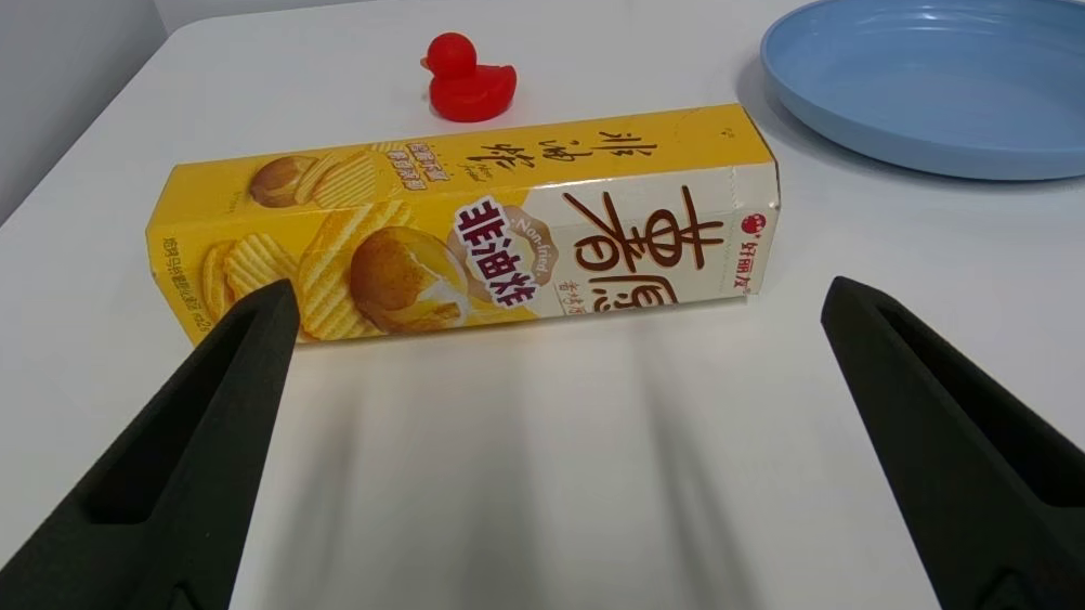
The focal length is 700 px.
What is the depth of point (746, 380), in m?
0.237
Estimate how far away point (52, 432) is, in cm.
24.6
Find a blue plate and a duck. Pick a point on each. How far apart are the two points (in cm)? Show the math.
Blue plate: pixel (976, 82), depth ≈ 37.7 cm
Duck: pixel (470, 88), depth ≈ 38.3 cm
Offset in the image plane ≈ 27.5 cm
Depth offset = 38.3 − 37.7 = 0.6 cm
Straight-line distance = √(offset in the image plane² + depth offset²) = √(27.5² + 0.6²) = 27.5 cm
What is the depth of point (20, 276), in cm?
32.1
